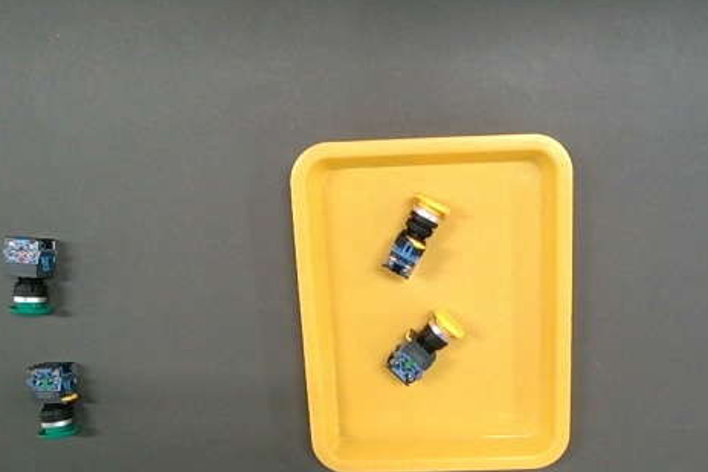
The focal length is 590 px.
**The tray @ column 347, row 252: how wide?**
26.5 cm.

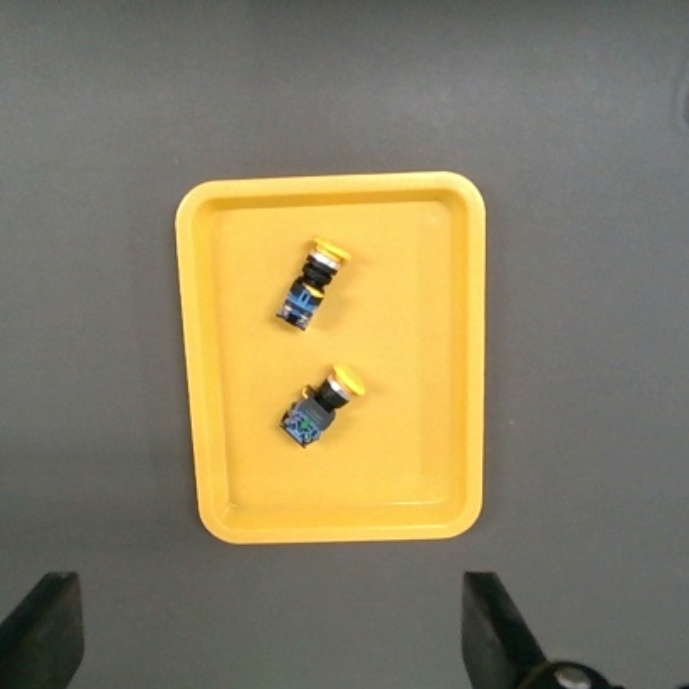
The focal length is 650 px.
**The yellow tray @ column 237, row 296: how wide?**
26.6 cm.

